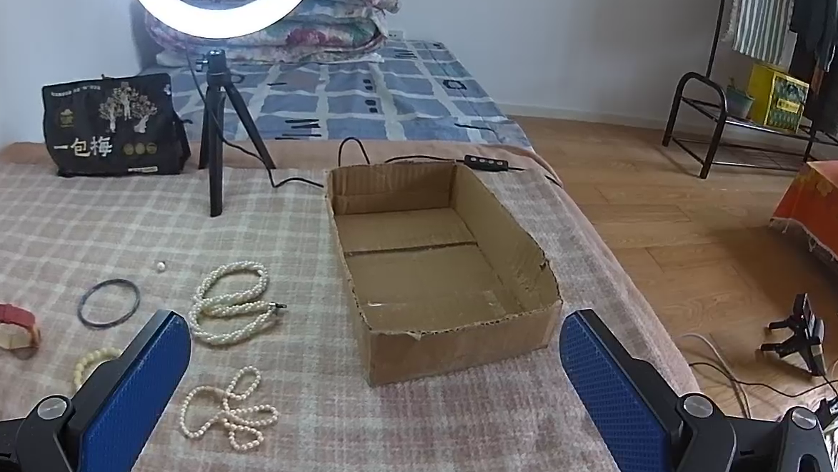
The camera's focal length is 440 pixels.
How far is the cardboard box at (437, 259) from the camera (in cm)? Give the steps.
Physical size ≈ 18.3 cm
Edges: (346, 279), (533, 240)
Apparent size = √((533 - 346)² + (279 - 240)²) = 191 px
Distance = focal length · physical size / apparent size = 440 · 18.3 / 191 = 42.2 cm
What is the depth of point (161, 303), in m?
0.373
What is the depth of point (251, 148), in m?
0.673
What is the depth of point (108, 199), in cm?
52.3
